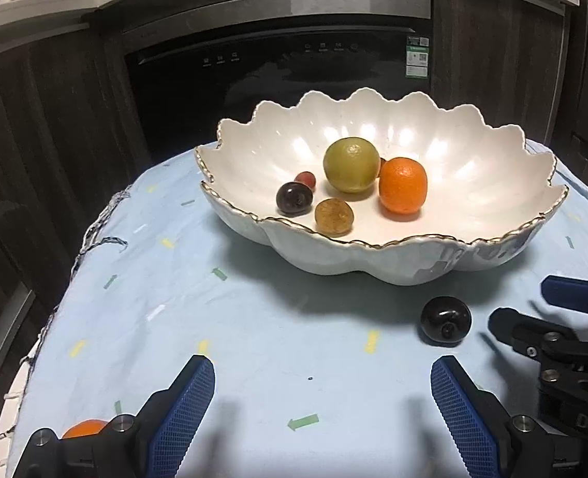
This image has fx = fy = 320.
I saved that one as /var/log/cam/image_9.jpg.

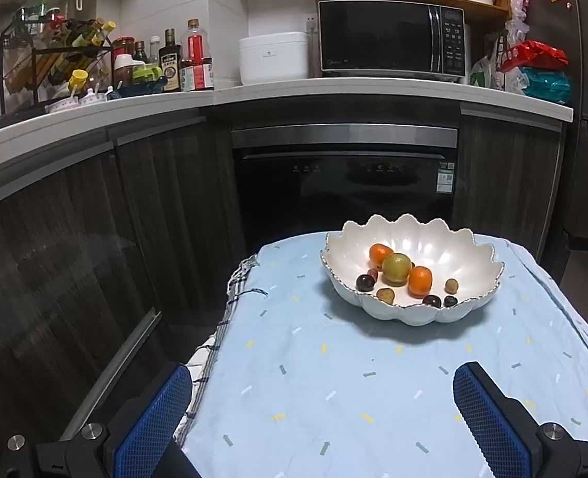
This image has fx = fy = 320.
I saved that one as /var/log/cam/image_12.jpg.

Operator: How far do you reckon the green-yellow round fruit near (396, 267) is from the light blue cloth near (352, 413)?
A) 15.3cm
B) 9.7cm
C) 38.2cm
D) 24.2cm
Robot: D)
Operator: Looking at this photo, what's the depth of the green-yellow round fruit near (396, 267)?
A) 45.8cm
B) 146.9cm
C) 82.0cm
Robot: A)
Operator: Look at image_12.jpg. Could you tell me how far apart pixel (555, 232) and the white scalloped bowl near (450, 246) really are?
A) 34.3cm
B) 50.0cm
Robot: B)
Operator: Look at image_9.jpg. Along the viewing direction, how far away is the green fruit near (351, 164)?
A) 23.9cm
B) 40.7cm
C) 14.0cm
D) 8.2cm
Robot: A)
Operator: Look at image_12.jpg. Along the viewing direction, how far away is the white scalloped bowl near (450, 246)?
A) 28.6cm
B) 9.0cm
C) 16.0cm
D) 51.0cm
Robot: D)
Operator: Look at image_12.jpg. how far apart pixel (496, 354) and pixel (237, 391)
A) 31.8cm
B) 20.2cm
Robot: A)
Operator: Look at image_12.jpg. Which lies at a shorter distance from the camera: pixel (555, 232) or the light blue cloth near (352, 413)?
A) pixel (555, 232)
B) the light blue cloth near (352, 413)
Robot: B)
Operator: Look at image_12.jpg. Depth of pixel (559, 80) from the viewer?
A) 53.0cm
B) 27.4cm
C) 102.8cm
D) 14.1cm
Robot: A)
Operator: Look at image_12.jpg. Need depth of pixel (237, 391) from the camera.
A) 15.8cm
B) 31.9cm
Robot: B)
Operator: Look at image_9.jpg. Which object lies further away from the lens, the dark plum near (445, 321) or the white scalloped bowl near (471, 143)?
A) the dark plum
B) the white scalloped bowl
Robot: B)
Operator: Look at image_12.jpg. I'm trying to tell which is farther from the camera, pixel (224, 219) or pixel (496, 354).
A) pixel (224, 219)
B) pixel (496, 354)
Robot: A)
